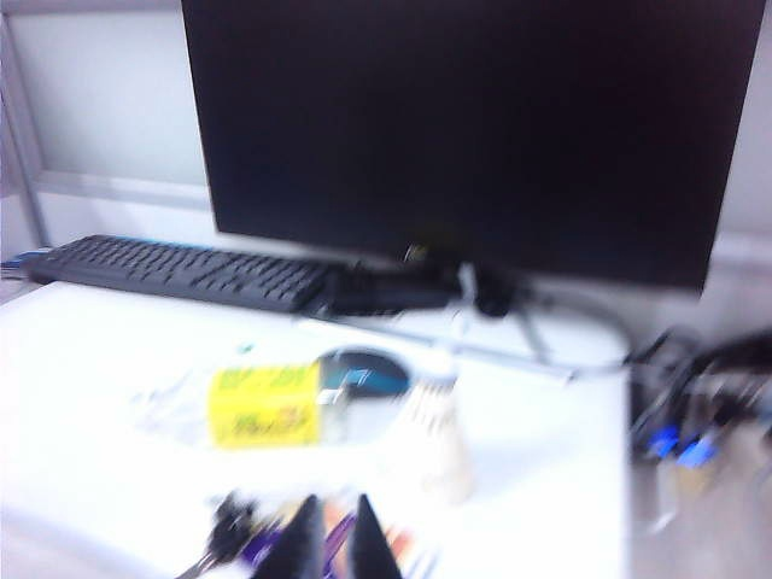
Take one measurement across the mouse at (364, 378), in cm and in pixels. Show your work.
Real size ≈ 4.5 cm
Edge pixels: (364, 349), (364, 397)
Size in pixels = 397 - 349 = 48 px
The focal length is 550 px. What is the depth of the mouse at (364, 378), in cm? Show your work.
Depth = focal length * real size / size in pixels = 550 * 4.5 / 48 = 51.6 cm
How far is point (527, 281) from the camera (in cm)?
66.0
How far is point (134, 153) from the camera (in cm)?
82.9
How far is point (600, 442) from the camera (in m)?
0.445
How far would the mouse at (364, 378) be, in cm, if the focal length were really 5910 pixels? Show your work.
Depth = focal length * real size / size in pixels = 5910 * 4.5 / 48 = 554.1 cm
